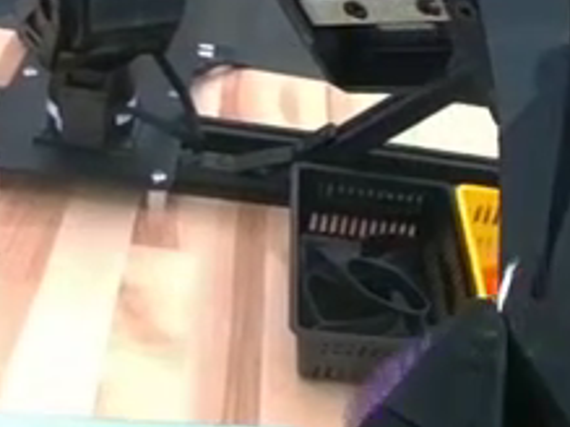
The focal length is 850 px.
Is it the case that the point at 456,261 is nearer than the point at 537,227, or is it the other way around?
the point at 537,227

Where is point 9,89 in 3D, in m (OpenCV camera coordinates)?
(-0.190, -0.088, 0.631)

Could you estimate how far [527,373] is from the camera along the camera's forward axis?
8.3 cm

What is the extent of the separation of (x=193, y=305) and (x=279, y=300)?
0.174 ft

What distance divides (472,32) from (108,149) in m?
0.46

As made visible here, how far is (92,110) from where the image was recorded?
0.58 meters

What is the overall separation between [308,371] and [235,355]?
44 mm

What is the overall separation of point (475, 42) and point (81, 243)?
42.9 cm

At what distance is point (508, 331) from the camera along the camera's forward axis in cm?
9.2

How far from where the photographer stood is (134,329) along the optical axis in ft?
1.68

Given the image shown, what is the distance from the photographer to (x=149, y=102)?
2.097 ft

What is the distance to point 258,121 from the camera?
70.1 centimetres

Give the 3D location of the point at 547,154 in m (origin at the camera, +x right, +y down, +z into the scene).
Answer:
(0.044, -0.010, 0.135)

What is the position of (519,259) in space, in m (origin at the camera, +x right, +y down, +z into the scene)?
(0.037, 0.007, 0.130)

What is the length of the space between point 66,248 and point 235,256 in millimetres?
104

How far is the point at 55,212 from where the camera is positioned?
583 millimetres

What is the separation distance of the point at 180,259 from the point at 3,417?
27.7cm

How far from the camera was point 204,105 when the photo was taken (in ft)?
2.31

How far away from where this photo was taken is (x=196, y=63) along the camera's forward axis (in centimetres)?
74.3
